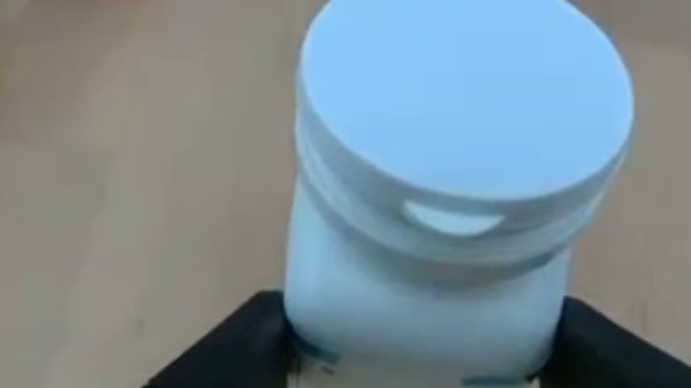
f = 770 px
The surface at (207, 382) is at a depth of 3.0 inches.
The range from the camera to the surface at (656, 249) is 8.1 inches.
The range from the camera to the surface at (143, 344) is 7.8 inches.
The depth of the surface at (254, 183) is 8.8 inches.
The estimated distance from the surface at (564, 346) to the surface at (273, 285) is 4.9 inches.
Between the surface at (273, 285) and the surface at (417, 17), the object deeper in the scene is the surface at (273, 285).
